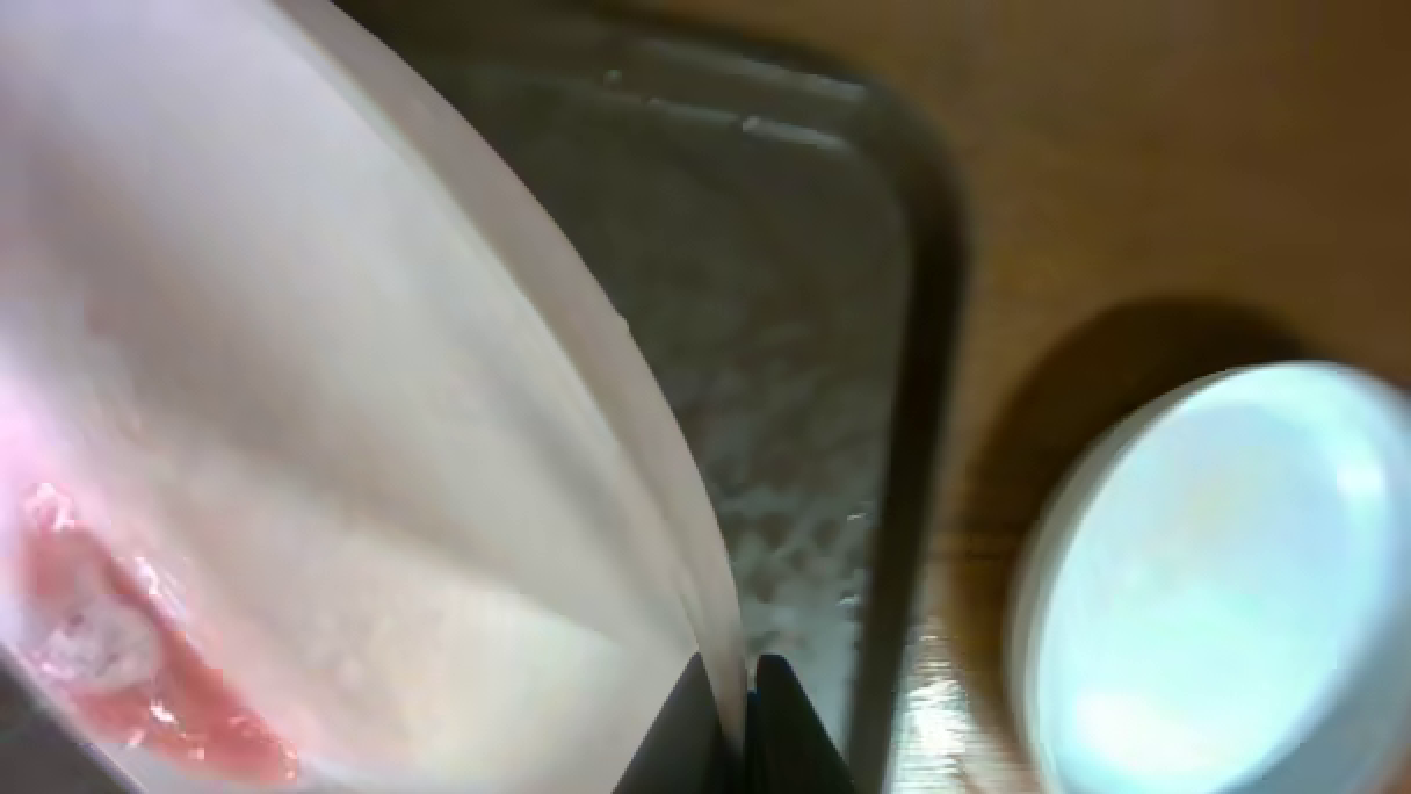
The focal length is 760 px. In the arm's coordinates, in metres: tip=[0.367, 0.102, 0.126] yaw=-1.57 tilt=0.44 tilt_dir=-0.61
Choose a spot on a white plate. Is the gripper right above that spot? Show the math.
White plate: at (1240, 600)
Spot straight below the gripper: (620, 504)
Offset right in the image ≈ 0.229 m
Offset up in the image ≈ -0.046 m
Image right, in the arm's axes = (cos(yaw), sin(yaw)) = (cos(-1.57), sin(-1.57)) = (0.001, -1.000)
Image up, in the arm's axes = (-sin(yaw), cos(yaw)) = (1.000, 0.001)
Move = offset right · image right + offset up · image up = 0.229 · (0.001, -1.000) + (-0.046) · (1.000, 0.001) = (-0.046, -0.229) m
New position = tip + move = (0.367, 0.102) + (-0.046, -0.229) = (0.321, -0.127) m
Distance to move = √((-0.046)² + (-0.229)²) = 0.234 m
Lined up (within 0.02 m)? 0.234 ≥ 0.02, so no
